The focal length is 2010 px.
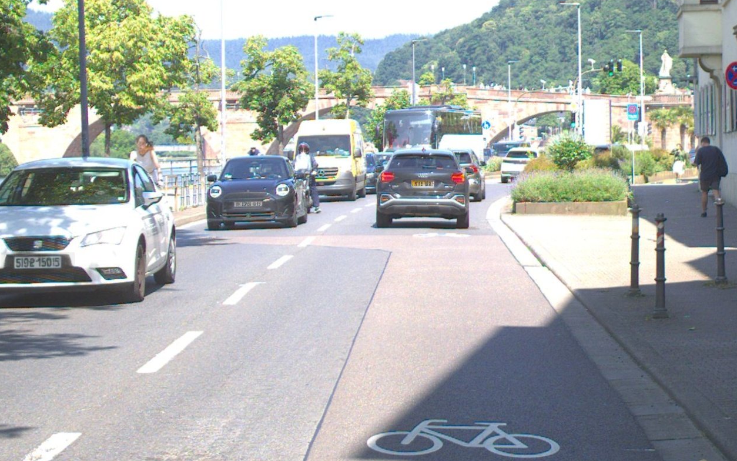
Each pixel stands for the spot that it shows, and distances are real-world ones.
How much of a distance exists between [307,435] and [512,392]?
2228mm

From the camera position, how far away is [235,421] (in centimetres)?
1114

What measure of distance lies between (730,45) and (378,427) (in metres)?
41.3

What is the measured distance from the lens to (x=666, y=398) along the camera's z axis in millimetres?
12175

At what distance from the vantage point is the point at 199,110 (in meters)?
76.3

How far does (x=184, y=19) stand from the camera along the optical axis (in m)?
64.7

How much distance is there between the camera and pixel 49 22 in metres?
51.3

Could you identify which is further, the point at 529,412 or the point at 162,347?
the point at 162,347

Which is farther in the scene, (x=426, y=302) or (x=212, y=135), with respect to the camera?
(x=212, y=135)

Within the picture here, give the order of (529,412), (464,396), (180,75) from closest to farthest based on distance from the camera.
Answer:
(529,412), (464,396), (180,75)

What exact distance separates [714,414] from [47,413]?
12.2ft

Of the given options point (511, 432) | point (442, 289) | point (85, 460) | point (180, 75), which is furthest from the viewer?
point (180, 75)

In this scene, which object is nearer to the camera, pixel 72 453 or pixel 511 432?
pixel 72 453

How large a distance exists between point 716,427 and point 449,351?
158 inches

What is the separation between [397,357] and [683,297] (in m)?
5.15

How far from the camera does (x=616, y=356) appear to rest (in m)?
14.6

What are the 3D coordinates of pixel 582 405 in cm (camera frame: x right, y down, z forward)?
(127, 103, 1188)

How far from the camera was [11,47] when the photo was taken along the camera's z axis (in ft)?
175

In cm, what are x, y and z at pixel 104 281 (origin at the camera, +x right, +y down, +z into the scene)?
(-258, 50, 1987)

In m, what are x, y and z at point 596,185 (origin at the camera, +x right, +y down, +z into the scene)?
(5.00, -0.98, 44.06)

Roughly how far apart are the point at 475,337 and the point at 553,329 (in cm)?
107

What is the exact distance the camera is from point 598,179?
44043mm

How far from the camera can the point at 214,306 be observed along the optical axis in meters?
18.7
